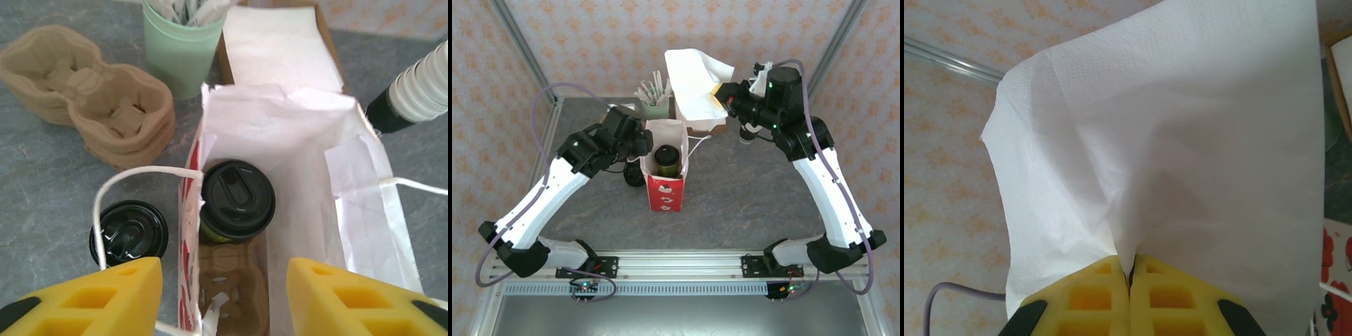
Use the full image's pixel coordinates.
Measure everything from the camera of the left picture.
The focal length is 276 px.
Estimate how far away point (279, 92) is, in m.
0.194
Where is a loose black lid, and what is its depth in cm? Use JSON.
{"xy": [129, 233], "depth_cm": 33.8}
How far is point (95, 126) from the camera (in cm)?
30.4
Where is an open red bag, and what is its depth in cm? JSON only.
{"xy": [308, 161], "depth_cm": 26.0}
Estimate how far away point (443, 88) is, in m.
0.374
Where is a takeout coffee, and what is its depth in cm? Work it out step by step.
Pixel: (237, 199)
Endpoints: (238, 160), (238, 241)
Apparent span = 241 - 160 = 81 px
Real span ≈ 8.6 cm
Depth = focal length · real span / apparent span = 276 · 8.6 / 81 = 29.3 cm
